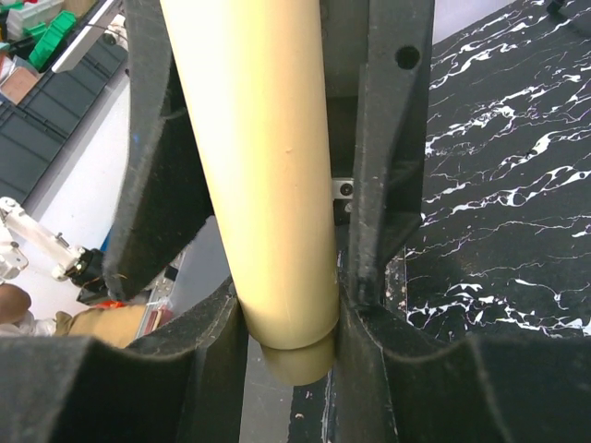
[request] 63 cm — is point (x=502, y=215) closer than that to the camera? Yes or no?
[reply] yes
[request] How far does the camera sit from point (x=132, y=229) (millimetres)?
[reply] 103
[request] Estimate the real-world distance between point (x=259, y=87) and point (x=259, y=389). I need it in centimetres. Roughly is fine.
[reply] 50
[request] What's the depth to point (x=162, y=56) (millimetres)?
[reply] 126
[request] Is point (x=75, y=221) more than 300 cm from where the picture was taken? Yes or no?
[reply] no
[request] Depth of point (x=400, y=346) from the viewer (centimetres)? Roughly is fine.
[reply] 7
